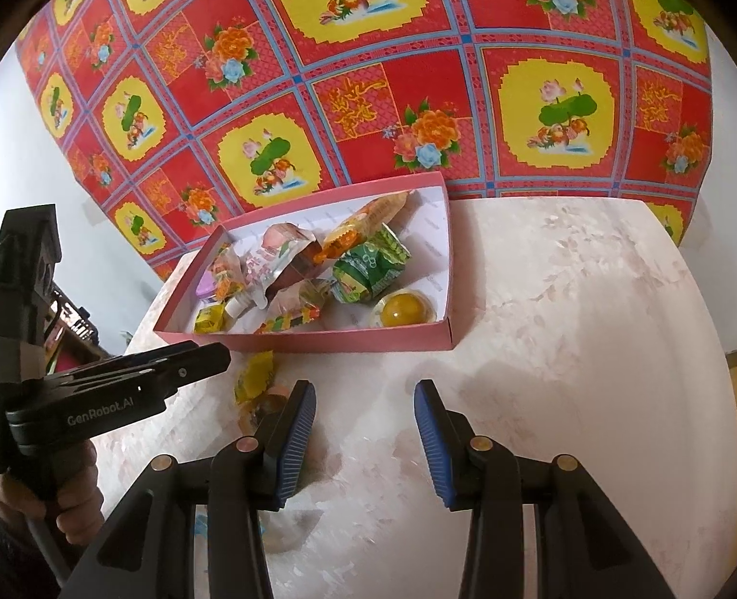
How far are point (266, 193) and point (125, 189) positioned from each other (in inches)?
9.90

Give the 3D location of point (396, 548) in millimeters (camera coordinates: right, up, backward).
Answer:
(14, -124, -109)

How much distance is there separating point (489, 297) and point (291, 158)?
23.3cm

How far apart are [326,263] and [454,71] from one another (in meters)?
0.204

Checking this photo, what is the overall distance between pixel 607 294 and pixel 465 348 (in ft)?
0.368

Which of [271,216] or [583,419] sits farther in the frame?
[271,216]

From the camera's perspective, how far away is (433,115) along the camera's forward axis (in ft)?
0.717

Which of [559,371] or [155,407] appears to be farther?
[559,371]

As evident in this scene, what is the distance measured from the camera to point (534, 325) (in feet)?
0.541

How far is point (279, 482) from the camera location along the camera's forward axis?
0.064 meters

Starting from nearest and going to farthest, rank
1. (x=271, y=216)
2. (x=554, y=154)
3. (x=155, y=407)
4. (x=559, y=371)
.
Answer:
(x=155, y=407) → (x=559, y=371) → (x=554, y=154) → (x=271, y=216)

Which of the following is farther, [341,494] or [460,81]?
[460,81]

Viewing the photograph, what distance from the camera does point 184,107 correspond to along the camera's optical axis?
224mm

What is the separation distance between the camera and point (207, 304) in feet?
0.947

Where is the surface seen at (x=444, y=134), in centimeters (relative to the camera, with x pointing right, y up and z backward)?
(6.8, 14.9, -23.1)

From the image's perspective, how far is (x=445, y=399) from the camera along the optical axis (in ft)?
0.512

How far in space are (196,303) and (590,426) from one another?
1.211 ft

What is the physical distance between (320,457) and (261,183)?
0.936 feet

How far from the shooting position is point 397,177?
0.267m

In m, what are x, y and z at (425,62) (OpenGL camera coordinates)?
(0.046, 0.192, -0.180)

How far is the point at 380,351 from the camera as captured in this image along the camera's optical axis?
187 millimetres

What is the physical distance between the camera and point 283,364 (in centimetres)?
20.7

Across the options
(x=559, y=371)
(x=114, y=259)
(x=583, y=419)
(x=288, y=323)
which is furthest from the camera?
(x=114, y=259)
